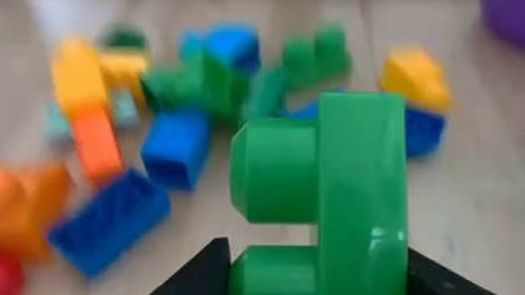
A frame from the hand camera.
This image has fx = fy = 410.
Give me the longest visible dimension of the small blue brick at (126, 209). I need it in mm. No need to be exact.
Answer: 61 mm
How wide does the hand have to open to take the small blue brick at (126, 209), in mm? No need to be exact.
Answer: 34 mm
